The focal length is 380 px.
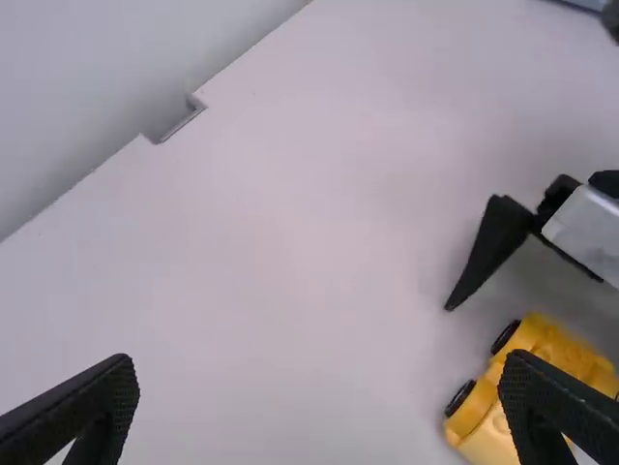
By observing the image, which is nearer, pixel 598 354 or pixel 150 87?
pixel 598 354

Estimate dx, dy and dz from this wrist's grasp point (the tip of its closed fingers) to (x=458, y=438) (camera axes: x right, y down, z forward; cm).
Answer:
(7.8, 7.8, 11.3)

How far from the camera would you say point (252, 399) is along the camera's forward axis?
0.252m

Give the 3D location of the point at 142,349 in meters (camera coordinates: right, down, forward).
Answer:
(-0.130, 0.084, 0.278)

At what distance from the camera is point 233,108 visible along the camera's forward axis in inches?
15.07

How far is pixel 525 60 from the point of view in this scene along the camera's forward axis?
1.170ft

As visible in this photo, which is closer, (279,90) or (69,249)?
(69,249)

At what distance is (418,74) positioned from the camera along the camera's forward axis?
1.207 ft

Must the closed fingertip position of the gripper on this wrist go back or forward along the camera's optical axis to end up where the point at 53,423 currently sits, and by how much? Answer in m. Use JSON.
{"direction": "back", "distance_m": 0.029}

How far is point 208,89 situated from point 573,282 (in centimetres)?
37.7

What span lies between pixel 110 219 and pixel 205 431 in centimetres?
20.5

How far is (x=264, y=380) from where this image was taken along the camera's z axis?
257 millimetres

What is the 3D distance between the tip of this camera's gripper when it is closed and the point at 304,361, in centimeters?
17.2

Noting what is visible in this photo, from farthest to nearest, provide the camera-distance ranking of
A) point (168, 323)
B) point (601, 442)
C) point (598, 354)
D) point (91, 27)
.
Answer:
point (91, 27)
point (168, 323)
point (598, 354)
point (601, 442)

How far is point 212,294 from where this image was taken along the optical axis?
29.1 centimetres

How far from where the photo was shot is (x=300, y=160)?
13.36 inches

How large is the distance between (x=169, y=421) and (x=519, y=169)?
323 mm

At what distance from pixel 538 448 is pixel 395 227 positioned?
0.222 meters

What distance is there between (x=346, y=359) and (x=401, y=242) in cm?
9.6

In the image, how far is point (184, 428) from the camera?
0.249m

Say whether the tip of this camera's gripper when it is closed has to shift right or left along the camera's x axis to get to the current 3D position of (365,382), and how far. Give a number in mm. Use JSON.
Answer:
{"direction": "right", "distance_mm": 31}

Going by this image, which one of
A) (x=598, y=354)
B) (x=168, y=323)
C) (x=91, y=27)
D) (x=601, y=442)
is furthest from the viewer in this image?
(x=91, y=27)

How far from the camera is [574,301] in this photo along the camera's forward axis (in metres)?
0.252

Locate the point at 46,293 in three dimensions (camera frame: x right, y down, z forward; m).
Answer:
(-0.227, 0.047, 0.313)

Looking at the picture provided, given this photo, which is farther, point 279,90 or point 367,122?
point 279,90

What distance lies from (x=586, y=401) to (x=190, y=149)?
36.2cm

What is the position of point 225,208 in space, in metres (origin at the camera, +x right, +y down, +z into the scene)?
(-0.079, -0.024, 0.326)
